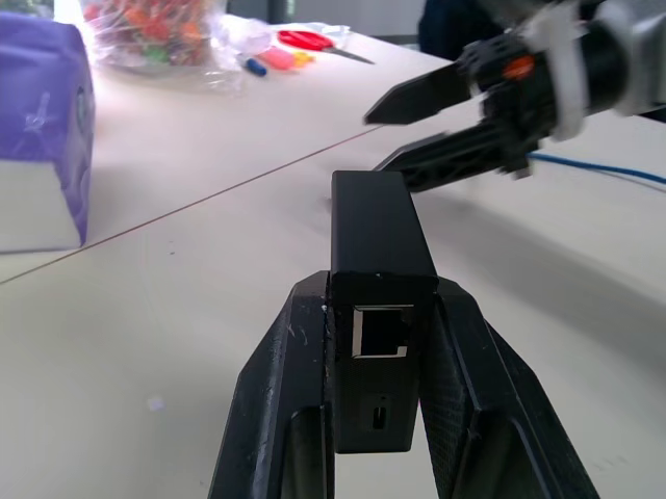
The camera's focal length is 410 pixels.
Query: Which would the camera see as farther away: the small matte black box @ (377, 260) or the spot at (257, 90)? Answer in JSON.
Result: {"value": "spot at (257, 90)"}
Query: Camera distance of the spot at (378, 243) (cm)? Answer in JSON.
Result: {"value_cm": 8.2}
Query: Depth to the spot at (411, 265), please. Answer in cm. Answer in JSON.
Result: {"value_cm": 7.6}
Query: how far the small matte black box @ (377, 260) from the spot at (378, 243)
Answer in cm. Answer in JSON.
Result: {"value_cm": 0.6}
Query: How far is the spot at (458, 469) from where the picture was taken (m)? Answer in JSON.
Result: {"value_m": 0.065}
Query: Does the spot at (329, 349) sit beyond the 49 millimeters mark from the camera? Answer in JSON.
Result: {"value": true}
